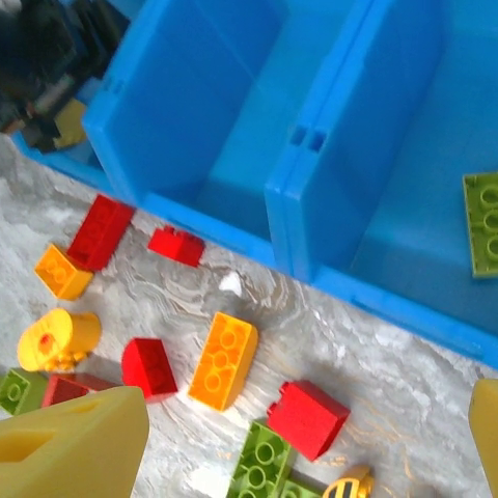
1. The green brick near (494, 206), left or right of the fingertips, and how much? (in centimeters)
right: 11.8 cm
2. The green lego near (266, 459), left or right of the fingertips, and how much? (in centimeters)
left: 2.5 cm
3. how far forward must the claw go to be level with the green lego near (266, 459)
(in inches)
about 4.4 in
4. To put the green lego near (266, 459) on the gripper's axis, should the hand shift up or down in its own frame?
down
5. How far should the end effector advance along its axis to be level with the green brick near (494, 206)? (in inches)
about 6.6 in
